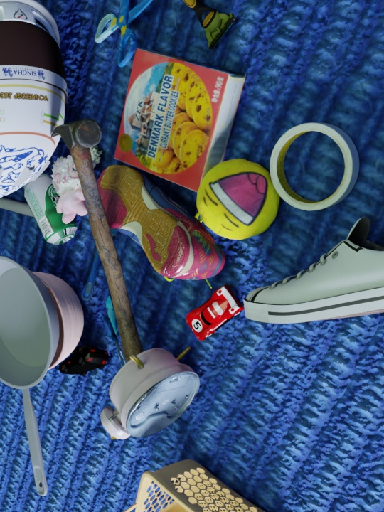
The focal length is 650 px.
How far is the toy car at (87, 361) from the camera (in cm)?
99.9
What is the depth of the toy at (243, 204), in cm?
75.0
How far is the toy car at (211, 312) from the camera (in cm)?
82.4
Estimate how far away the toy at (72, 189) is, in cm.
92.9
